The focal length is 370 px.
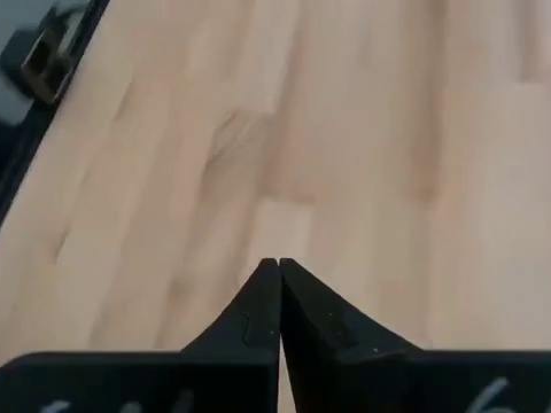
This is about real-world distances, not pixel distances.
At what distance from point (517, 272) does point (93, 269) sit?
0.315m

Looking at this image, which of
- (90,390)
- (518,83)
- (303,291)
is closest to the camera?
(90,390)

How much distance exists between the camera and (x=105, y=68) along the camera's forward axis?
0.343 metres

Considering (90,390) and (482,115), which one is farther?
(482,115)

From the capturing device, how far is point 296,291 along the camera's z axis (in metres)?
0.083

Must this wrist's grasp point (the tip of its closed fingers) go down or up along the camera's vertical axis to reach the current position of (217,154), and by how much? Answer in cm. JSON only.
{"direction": "up", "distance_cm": 6.3}

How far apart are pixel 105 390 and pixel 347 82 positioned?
34.7 cm

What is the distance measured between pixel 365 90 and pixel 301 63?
6.4 centimetres

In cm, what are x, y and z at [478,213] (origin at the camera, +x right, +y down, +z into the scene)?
(15.7, 0.6, 30.2)

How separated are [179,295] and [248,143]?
0.447 ft

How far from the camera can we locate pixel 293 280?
0.090 m

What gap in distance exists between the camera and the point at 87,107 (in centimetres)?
32.6

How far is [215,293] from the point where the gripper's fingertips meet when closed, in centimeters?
17.4

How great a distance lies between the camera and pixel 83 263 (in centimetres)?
27.3

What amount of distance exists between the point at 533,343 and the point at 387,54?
26.3 cm

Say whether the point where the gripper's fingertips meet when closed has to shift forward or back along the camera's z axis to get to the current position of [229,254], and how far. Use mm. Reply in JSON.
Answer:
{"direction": "forward", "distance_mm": 173}

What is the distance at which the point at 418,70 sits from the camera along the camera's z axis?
1.155 feet

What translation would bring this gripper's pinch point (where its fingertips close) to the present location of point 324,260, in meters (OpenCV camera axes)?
(0.034, 0.022, 0.174)

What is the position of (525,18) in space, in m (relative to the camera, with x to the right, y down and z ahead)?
(0.240, -0.182, 0.379)

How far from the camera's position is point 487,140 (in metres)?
0.326

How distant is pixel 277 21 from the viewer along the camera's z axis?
1.215ft

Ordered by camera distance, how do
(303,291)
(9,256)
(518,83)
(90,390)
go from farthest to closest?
(518,83) > (9,256) > (303,291) > (90,390)

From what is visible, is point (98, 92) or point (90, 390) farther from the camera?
point (98, 92)

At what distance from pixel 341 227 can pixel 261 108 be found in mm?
127

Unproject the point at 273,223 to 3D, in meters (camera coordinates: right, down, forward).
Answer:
(-0.002, 0.013, 0.293)

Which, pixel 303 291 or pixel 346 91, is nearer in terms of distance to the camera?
pixel 303 291

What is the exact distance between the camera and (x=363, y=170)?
312mm
